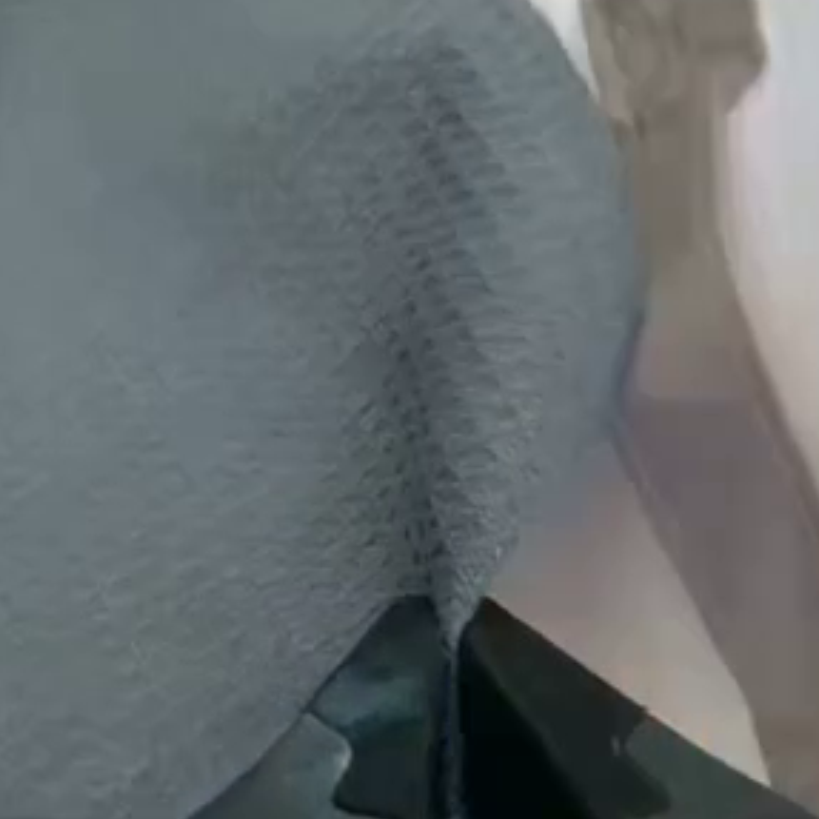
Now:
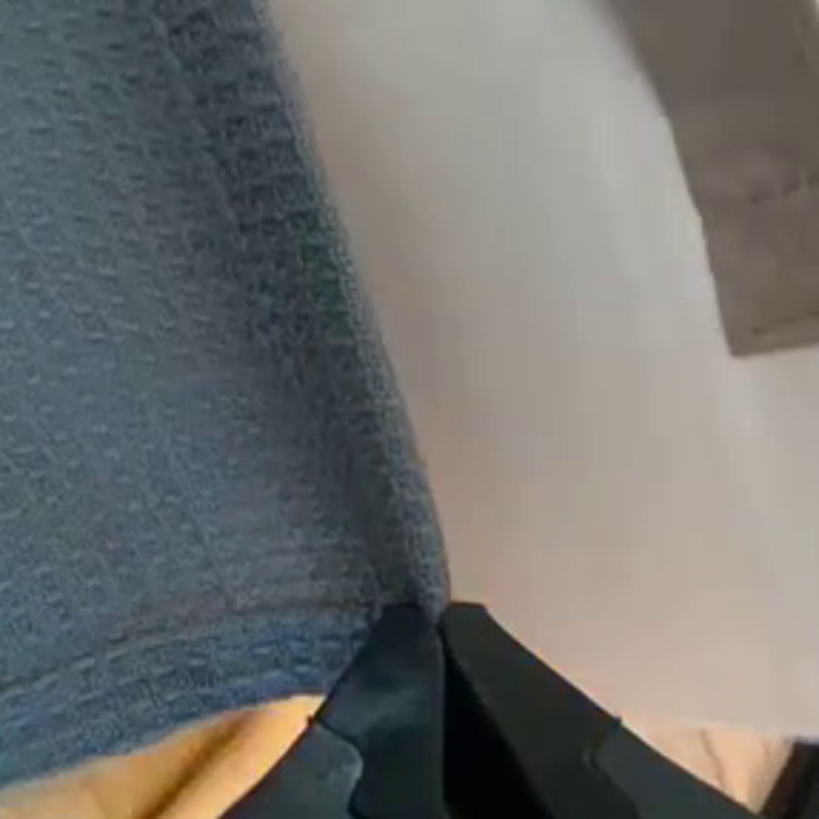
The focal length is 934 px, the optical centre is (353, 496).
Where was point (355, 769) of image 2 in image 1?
on the gripper
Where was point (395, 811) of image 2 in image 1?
on the gripper
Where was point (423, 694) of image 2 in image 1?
on the gripper
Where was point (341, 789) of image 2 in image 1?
on the gripper
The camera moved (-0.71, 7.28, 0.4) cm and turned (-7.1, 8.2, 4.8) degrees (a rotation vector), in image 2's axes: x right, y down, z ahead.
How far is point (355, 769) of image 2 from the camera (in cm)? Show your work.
In image 1: it moves with the camera, so can't triangulate
Estimated depth ≈ 6.6 cm
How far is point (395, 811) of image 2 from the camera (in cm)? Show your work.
In image 1: it moves with the camera, so can't triangulate
Estimated depth ≈ 6.1 cm
